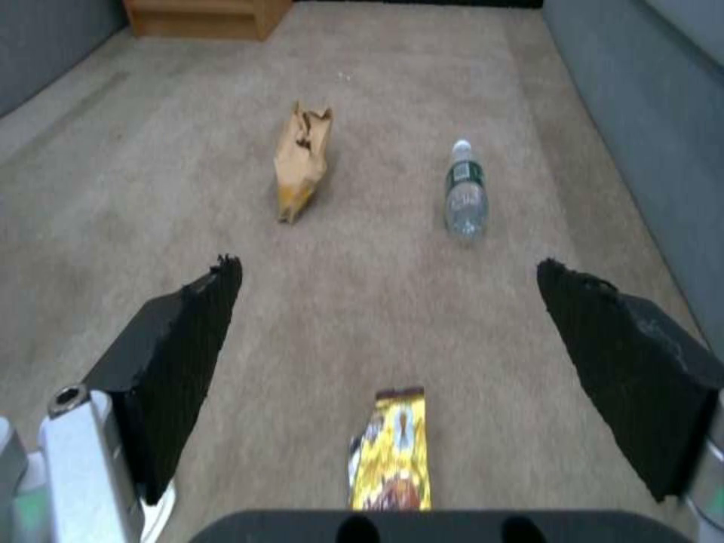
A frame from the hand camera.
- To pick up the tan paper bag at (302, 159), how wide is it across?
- 8.0 cm
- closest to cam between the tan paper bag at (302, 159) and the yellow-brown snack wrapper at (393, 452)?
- The yellow-brown snack wrapper
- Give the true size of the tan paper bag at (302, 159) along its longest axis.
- 16.9 cm
